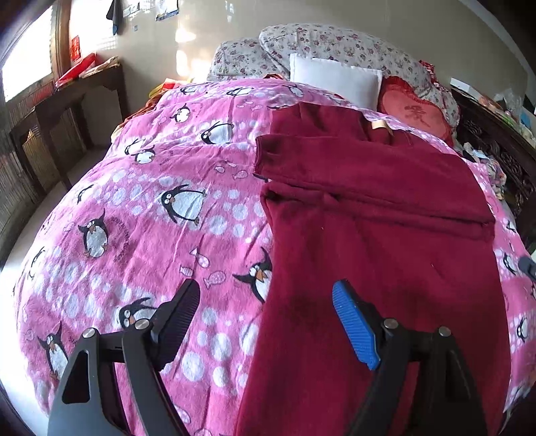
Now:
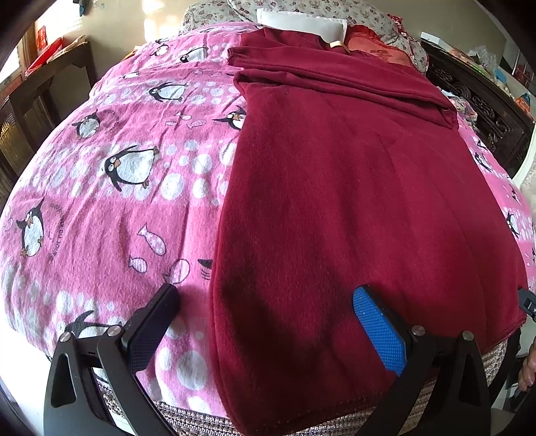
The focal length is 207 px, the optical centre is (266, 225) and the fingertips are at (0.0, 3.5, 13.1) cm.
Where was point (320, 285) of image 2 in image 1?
out of view
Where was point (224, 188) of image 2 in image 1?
[243, 380]
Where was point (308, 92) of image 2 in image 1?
[346, 225]
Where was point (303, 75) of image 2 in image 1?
[342, 195]
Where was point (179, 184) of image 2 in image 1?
[199, 368]
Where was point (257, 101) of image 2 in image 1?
[286, 251]
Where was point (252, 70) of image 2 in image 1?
[283, 186]
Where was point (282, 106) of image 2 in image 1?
[314, 260]
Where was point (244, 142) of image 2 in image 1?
[267, 325]
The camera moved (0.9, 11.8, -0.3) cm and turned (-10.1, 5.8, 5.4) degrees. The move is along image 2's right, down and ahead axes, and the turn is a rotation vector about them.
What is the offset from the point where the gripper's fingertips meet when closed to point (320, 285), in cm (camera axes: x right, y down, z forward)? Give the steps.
Same point in image 1: out of view, so can't triangulate
Estimated depth ≈ 10.3 cm
Right of the camera ≈ 2.8 cm
Down from the camera ≈ 3.2 cm
From the fingertips = (right, down, depth) - fingertips = (2.8, 3.2, 10.3) - (0.0, 3.5, 13.1) = (2.8, -0.3, -2.8) cm
Between the fingers? maybe
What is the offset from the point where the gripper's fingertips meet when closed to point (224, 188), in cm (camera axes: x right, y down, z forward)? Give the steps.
Same point in image 1: (243, 380)
Lens distortion: too large to triangulate
Estimated depth ≈ 13.8 cm
Right of the camera = (x - centre x) * depth / focal length = (224 - 266) * 13.8 / 207 = -2.8 cm
Down from the camera = (y - centre y) * depth / focal length = (188 - 225) * 13.8 / 207 = -2.5 cm
From the fingertips = (right, down, depth) - fingertips = (-2.8, -2.5, 13.8) - (0.0, 3.5, 13.1) = (-2.8, -6.0, 0.7) cm
Between the fingers? no
